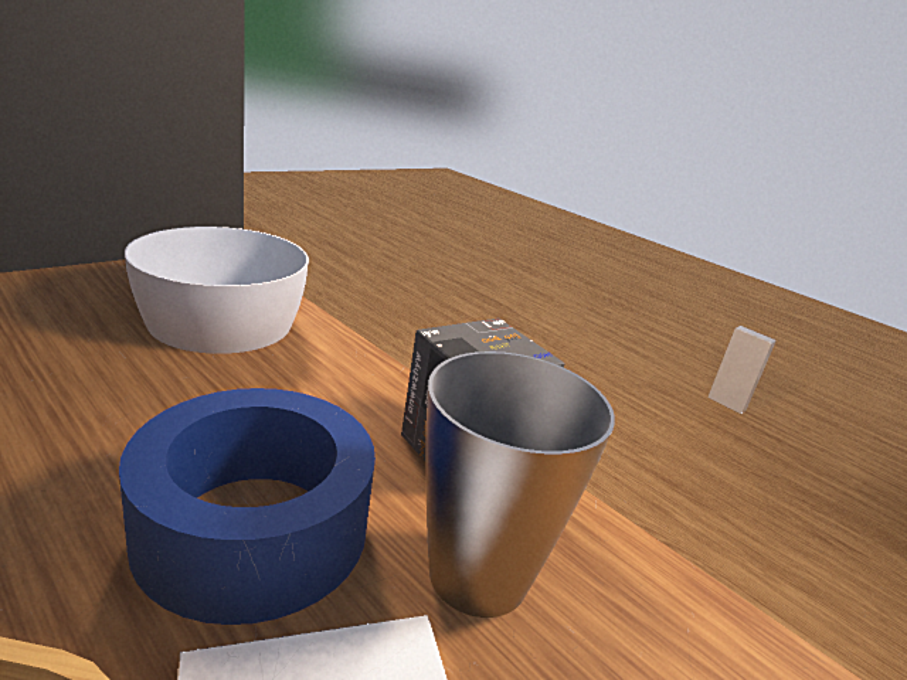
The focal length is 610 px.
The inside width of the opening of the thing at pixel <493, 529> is 7.6 centimeters.
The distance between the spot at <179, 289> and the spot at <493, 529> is 29.0 centimeters.
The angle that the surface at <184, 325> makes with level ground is 77 degrees.
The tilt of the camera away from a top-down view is 64 degrees.
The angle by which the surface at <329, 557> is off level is 90 degrees.
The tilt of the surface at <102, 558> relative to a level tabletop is 0 degrees.
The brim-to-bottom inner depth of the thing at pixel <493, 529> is 9.8 centimeters.
